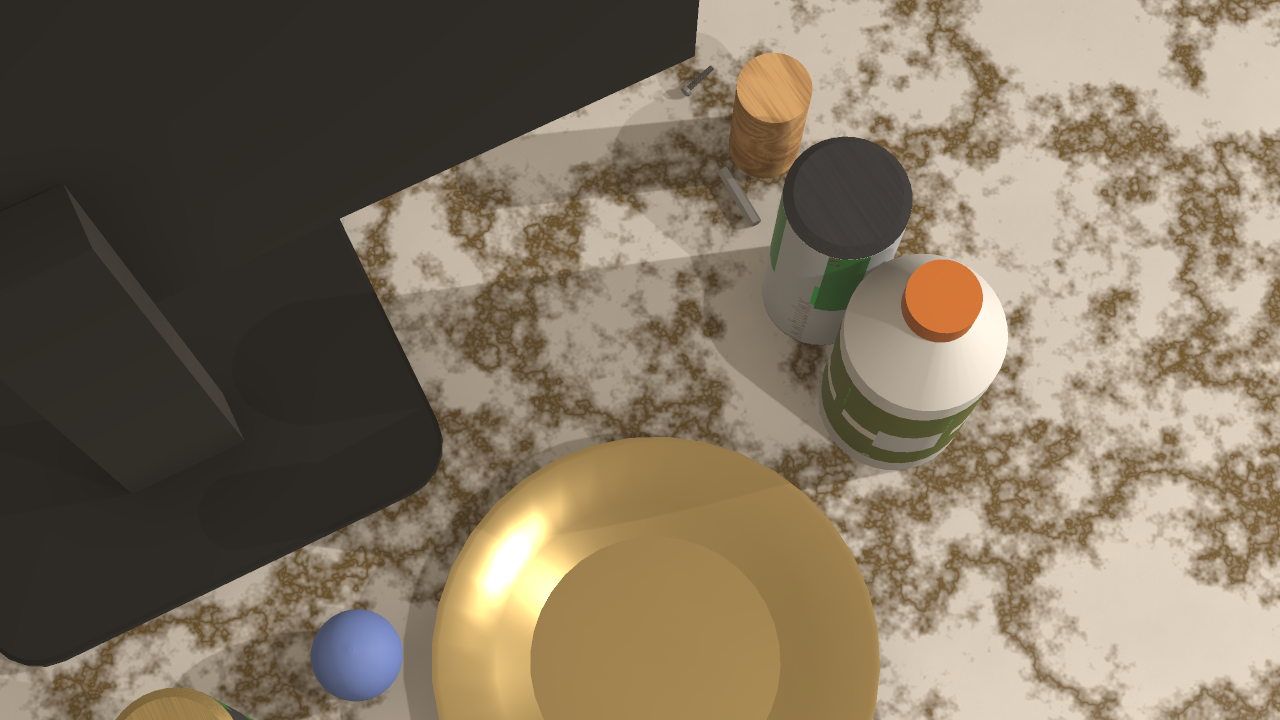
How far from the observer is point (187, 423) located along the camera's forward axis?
2.778ft

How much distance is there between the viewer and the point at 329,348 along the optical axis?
918 mm

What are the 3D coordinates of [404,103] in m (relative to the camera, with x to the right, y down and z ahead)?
(-0.085, -0.093, 0.723)

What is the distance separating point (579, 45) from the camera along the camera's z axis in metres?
0.749

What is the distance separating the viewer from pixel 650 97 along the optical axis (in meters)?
0.964

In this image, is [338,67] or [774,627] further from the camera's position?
[774,627]

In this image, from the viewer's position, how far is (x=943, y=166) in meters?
0.956

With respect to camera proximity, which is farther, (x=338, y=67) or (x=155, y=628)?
(x=155, y=628)

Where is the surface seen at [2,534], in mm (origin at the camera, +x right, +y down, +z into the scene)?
(-285, 78, 894)

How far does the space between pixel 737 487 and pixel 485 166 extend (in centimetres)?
19.9

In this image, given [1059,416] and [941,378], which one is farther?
[1059,416]

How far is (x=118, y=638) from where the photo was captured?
35.10 inches

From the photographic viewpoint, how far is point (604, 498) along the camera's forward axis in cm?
89.8

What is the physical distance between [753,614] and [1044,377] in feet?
0.580

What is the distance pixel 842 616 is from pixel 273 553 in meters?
0.255

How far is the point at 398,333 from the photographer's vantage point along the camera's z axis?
36.65 inches

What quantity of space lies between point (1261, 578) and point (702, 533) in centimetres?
25.4
